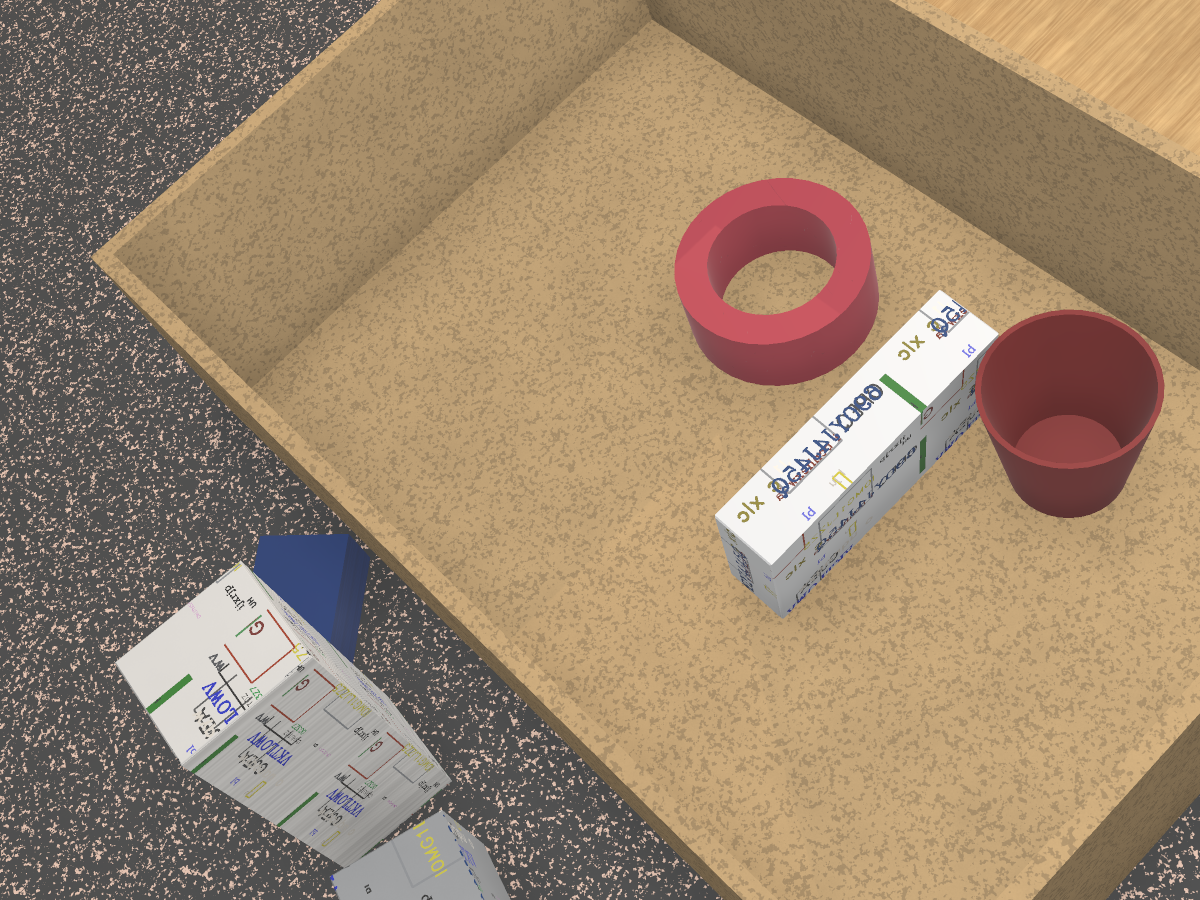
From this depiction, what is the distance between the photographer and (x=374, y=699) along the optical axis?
2.795ft

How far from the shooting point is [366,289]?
1.076 metres

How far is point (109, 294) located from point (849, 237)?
51.9cm

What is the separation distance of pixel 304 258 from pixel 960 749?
1.626 feet

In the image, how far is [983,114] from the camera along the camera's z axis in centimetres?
87.9

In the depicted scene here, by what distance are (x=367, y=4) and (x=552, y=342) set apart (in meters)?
0.347

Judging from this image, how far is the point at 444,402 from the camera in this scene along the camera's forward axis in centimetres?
102.0

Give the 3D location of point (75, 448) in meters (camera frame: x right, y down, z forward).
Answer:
(-0.345, -0.001, 1.078)

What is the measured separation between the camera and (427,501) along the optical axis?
98.9 centimetres

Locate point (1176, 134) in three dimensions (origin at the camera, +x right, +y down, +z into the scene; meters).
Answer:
(0.659, -0.361, 1.870)

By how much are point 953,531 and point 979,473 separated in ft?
0.124

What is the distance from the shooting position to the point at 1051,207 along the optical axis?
897 millimetres

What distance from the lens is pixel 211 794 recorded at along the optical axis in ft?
3.078

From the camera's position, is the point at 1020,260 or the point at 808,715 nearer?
the point at 808,715

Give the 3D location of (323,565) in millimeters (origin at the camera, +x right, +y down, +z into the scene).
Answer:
(-160, 67, 949)

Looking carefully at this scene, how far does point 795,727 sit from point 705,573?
104mm

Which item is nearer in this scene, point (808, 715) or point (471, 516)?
point (808, 715)

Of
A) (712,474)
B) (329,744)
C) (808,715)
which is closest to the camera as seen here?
(329,744)

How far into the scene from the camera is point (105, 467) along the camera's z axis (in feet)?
3.492

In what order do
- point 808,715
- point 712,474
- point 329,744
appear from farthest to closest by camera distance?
point 712,474 → point 808,715 → point 329,744

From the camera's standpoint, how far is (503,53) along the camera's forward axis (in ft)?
3.414

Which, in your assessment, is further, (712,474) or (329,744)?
(712,474)

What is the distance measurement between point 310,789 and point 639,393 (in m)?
0.316
